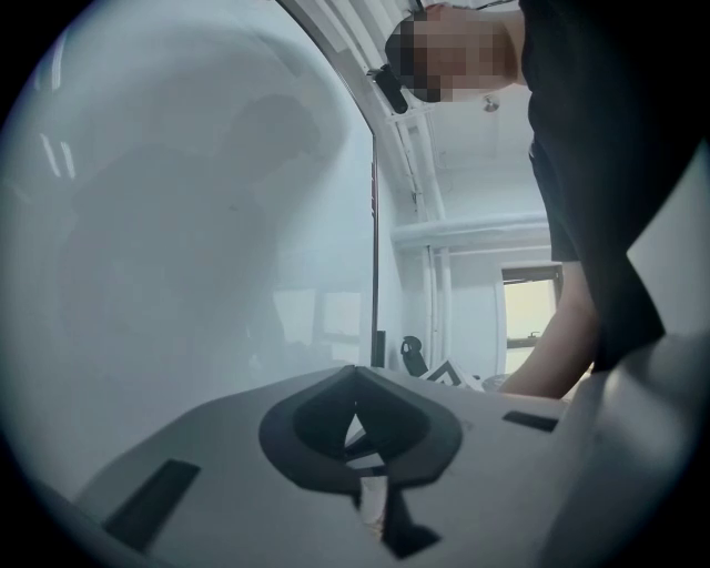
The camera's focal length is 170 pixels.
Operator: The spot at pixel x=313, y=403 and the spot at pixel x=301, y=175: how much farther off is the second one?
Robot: The distance from the camera to the spot at pixel x=301, y=175 exceeds that to the spot at pixel x=313, y=403 by 9.4 cm.
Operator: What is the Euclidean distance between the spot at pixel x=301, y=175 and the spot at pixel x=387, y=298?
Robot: The actual distance between the spot at pixel x=301, y=175 and the spot at pixel x=387, y=298 is close to 140.4 cm.
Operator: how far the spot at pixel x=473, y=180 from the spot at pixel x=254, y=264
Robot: Taking depth into account, the spot at pixel x=473, y=180 and the spot at pixel x=254, y=264 are 239.3 cm apart.
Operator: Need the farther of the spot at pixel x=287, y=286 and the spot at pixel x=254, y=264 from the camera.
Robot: Between the spot at pixel x=287, y=286 and the spot at pixel x=254, y=264, the greater distance from the camera belongs to the spot at pixel x=287, y=286.
